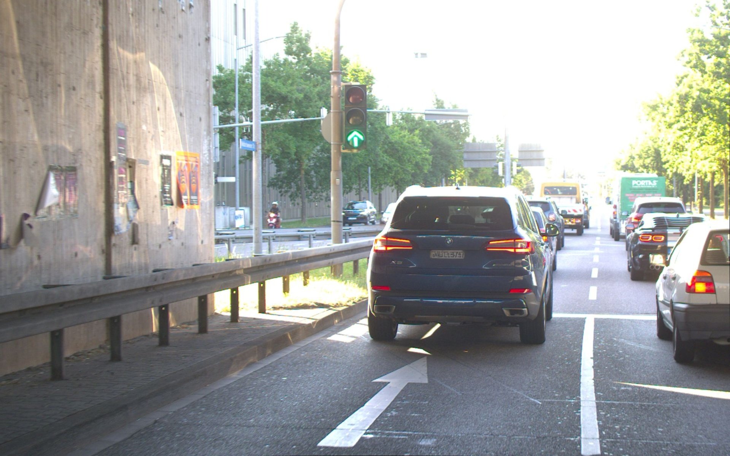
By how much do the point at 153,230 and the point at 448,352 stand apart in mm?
3375

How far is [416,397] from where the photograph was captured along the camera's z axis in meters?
10.5

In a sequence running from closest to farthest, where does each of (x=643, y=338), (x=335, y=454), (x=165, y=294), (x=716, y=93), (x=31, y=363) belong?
(x=335, y=454)
(x=31, y=363)
(x=165, y=294)
(x=643, y=338)
(x=716, y=93)

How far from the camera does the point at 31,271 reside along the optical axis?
10651 mm

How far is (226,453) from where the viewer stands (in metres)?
8.10

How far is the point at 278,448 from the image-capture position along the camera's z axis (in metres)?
8.31

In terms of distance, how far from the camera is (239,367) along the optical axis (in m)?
11.7

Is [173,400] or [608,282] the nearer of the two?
[173,400]

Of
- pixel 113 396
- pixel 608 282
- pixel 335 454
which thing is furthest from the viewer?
pixel 608 282

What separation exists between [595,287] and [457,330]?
35.8 ft

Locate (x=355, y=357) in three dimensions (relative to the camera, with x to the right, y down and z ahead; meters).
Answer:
(-0.07, 1.36, 13.26)

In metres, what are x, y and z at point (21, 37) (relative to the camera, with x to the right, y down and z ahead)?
(-2.74, -1.49, 10.47)

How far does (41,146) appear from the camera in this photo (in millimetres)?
10898

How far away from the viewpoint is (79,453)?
7932mm

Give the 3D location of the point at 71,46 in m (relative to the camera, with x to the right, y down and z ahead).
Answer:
(-2.58, -1.55, 11.52)

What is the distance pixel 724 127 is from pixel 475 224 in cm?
5872

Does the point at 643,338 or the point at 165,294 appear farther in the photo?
the point at 643,338

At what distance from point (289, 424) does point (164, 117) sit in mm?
5795

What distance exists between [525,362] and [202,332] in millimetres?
3658

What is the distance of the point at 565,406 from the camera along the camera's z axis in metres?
10.2

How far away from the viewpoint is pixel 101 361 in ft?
37.9

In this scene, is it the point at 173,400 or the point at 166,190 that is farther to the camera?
the point at 166,190

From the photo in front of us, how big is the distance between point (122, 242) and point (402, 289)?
2923mm
